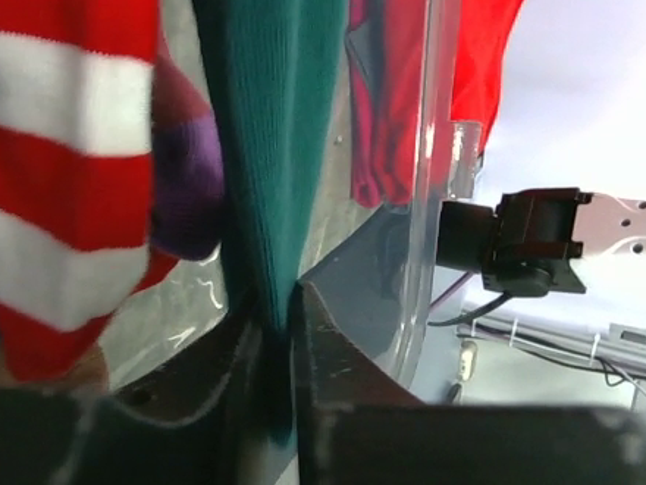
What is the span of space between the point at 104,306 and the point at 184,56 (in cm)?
14.0

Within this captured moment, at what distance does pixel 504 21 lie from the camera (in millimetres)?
523

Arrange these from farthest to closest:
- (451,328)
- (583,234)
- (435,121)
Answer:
(451,328) → (583,234) → (435,121)

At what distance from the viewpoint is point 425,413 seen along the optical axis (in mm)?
34

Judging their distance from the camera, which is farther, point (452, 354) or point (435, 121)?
point (452, 354)

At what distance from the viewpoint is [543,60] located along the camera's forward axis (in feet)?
2.32

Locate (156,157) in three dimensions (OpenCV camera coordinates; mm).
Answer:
(-47, -24, 160)

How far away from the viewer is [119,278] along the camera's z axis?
0.338ft

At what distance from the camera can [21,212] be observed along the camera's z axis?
9.6 cm

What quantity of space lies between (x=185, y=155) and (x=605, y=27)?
66.1 cm

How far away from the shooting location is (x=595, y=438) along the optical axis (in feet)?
0.11

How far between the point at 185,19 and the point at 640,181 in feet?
2.21

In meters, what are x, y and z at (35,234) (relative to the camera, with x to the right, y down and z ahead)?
(-0.049, -0.001, 0.097)

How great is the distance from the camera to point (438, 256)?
531 millimetres

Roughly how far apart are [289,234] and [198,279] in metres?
0.14

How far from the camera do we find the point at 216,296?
274 mm

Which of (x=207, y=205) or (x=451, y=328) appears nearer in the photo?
(x=207, y=205)

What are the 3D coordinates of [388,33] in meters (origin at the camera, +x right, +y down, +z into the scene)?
(0.038, -0.124, 0.335)

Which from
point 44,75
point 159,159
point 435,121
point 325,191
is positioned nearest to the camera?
point 44,75

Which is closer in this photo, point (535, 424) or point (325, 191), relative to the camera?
point (535, 424)

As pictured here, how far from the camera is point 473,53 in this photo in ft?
1.44

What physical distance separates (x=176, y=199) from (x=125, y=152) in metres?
0.07
